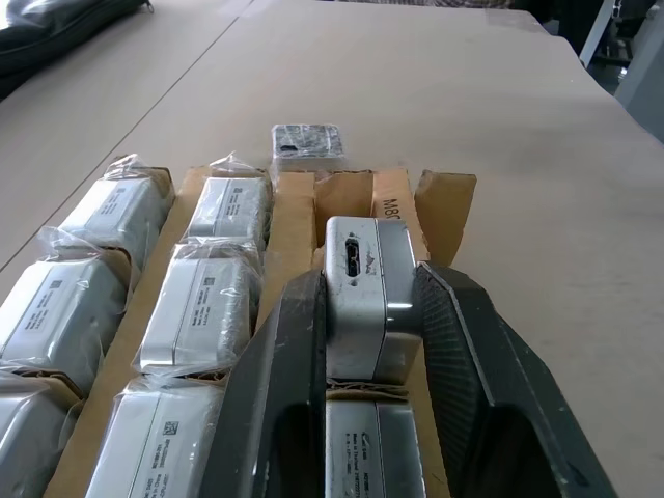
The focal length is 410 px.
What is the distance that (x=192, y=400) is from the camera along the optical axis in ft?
0.313

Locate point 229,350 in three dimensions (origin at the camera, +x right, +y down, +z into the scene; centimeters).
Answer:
(-2.7, 2.6, 10.9)

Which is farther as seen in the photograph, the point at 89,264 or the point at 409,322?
the point at 89,264

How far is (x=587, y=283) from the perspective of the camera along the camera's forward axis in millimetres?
193

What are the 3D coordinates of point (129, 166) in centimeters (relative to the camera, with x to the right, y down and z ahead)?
(-8.5, -3.6, 17.2)

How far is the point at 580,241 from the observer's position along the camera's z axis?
21.5cm

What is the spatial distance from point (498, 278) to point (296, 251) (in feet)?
0.334

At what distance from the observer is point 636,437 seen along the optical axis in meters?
0.140

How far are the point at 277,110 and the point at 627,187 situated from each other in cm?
24.6

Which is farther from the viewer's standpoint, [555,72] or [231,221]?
[555,72]

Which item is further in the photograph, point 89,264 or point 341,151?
point 341,151

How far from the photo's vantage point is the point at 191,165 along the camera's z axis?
0.847 feet

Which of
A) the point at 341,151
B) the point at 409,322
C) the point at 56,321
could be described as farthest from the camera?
the point at 341,151

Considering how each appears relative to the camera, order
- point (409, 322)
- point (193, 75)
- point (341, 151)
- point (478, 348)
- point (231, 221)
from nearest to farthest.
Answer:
1. point (478, 348)
2. point (409, 322)
3. point (231, 221)
4. point (341, 151)
5. point (193, 75)

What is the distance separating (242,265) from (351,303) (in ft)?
0.177

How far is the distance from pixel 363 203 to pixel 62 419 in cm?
12.9

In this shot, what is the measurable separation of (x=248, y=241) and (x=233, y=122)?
19.2cm

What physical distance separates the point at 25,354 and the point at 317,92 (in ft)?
0.972

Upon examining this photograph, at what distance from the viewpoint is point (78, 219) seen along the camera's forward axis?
0.146 meters

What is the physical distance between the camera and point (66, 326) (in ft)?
0.375

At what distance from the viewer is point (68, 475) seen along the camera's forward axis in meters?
0.097

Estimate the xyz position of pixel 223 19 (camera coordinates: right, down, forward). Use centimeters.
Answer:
(-13.2, -28.4, 49.7)

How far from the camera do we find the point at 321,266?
142 mm
